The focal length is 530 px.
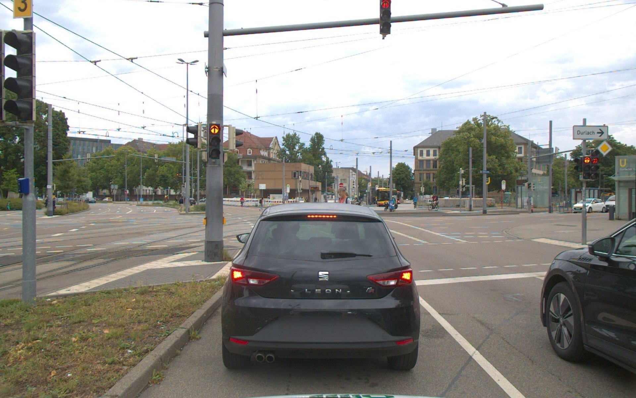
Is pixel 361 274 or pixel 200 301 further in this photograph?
pixel 200 301

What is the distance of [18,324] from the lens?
6235mm

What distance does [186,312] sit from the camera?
21.6 feet

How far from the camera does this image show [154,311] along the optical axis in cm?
673

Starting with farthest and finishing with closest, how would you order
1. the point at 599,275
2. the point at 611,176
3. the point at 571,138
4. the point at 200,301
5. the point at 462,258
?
the point at 611,176, the point at 571,138, the point at 462,258, the point at 200,301, the point at 599,275

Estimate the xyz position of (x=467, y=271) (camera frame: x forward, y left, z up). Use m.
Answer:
(11.98, -3.23, -1.61)

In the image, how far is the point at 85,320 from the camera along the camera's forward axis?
20.3ft

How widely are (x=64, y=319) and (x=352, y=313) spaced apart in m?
4.01

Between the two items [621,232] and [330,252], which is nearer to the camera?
[330,252]

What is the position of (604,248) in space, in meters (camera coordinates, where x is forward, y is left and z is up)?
(4.52, -2.38, -0.42)

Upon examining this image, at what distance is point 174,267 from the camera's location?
38.9 feet

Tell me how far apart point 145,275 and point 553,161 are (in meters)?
49.5

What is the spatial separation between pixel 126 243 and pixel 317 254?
53.7ft

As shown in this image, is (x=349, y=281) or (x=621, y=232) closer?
(x=349, y=281)

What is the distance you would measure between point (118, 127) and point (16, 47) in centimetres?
2716

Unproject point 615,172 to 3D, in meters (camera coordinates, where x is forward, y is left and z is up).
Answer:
(37.45, -20.45, 1.55)

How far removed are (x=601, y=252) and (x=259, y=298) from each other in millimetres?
2858

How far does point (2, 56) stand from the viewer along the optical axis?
6642mm

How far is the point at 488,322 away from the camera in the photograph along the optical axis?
6.76 m

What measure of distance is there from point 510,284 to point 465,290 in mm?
1218

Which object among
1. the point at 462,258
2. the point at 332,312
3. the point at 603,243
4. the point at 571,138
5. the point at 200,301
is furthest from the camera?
the point at 571,138

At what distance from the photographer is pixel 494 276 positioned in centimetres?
1111

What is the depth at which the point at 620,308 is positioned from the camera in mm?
4424
